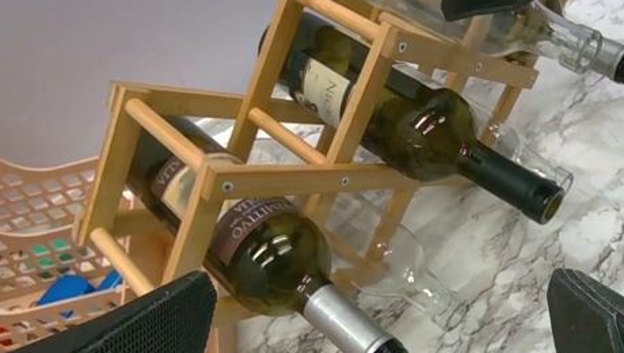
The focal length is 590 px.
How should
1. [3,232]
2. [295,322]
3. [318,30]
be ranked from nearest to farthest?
[318,30], [295,322], [3,232]

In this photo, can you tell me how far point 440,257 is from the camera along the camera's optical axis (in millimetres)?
548

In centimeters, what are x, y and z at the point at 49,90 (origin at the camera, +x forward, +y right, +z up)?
(65.1, -26.2, 8.6)

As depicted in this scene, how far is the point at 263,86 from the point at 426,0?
0.148m

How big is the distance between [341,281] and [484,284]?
0.434 feet

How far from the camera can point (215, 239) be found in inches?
15.73

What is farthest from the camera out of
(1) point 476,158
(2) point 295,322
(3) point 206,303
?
(2) point 295,322

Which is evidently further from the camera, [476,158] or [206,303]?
[476,158]

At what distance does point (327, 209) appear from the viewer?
0.446 m

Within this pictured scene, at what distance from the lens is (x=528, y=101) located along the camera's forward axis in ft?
2.099

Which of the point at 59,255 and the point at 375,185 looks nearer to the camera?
the point at 375,185

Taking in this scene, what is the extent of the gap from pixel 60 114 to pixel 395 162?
401 millimetres

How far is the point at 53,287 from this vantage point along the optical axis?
61.7 cm

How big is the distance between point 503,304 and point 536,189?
0.165 m

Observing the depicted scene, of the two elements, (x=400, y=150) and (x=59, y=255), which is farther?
(x=59, y=255)

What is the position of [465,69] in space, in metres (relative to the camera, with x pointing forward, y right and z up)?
(0.461, 0.123, 0.085)

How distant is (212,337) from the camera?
51.2 centimetres

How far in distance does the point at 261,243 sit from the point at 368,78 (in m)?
0.133

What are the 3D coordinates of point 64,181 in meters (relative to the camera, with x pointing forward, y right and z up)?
(0.644, -0.247, -0.006)

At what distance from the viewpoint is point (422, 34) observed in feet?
1.350

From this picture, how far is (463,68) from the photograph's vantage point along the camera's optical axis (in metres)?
0.457

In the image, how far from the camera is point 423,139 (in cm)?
42.3

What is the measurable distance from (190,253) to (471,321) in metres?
0.258
